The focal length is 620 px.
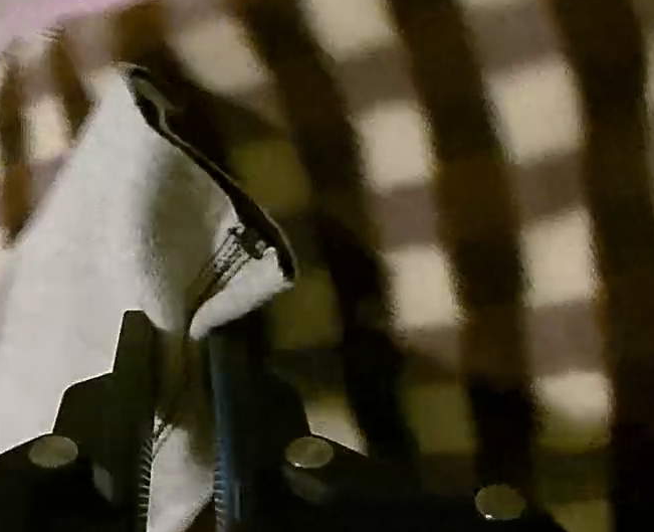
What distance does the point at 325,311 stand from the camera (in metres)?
0.107

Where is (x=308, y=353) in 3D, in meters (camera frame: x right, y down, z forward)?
(-0.003, 0.015, 0.109)

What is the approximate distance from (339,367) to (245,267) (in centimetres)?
2.4

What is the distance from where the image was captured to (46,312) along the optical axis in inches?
4.85

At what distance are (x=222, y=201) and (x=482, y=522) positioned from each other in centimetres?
6.9

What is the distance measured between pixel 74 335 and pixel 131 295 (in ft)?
0.070

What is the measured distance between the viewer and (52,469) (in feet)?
0.230

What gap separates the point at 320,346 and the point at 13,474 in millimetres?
56

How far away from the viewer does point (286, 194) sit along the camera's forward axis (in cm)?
10.7

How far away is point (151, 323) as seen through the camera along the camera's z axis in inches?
4.26

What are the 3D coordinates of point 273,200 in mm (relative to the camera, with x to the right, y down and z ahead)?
(-9, -11, 108)

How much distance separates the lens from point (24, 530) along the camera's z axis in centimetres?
6.1

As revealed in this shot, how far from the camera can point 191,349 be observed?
109 mm

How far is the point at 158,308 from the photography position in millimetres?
108

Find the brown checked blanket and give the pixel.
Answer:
[533,192]
